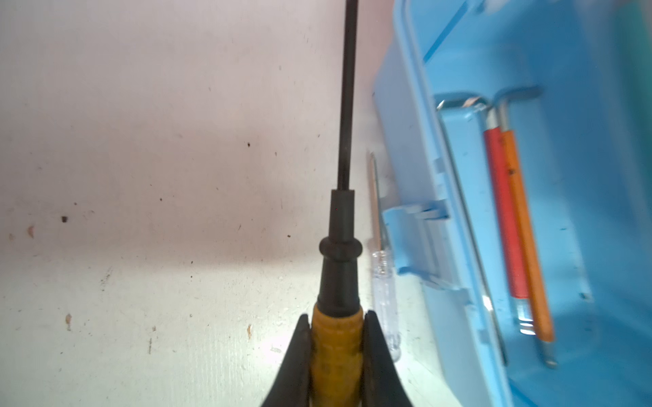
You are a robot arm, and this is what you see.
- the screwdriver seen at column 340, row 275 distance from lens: 0.08 m.
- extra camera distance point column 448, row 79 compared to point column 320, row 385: 0.13 m.
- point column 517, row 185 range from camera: 0.18 m.
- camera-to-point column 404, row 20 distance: 0.11 m.
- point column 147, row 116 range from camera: 0.17 m.
